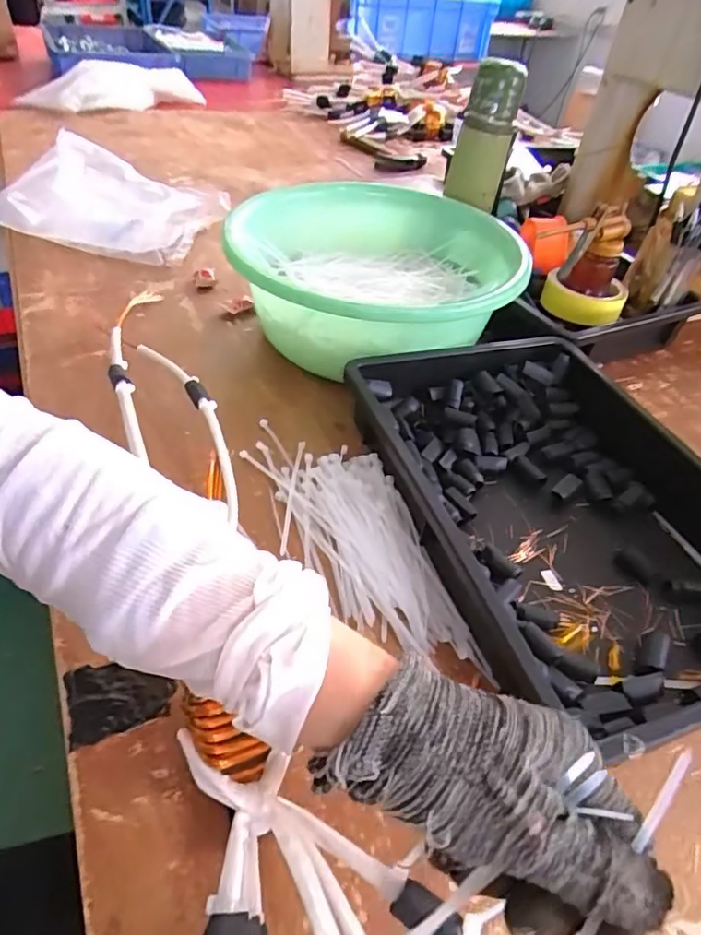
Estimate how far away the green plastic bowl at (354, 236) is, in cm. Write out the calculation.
Endpoints: (225, 257), (532, 257)
Physical size ≈ 33.8 cm
Size in pixels = 532 - 225 = 307 px
Focal length ≈ 570 px
Distance = focal length · physical size / size in pixels = 570 · 33.8 / 307 = 62.8 cm
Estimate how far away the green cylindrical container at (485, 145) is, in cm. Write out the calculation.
Endpoints: (503, 59), (467, 204)
Physical size ≈ 19.1 cm
Size in pixels = √((503 - 467)² + (204 - 59)²) = 149 px
Distance = focal length · physical size / size in pixels = 570 · 19.1 / 149 = 73.1 cm
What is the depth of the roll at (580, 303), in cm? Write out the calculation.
Endpoints: (540, 293), (624, 306)
Physical size ≈ 10.3 cm
Size in pixels = √((624 - 540)² + (306 - 293)²) = 85 px
Distance = focal length · physical size / size in pixels = 570 · 10.3 / 85 = 69.1 cm
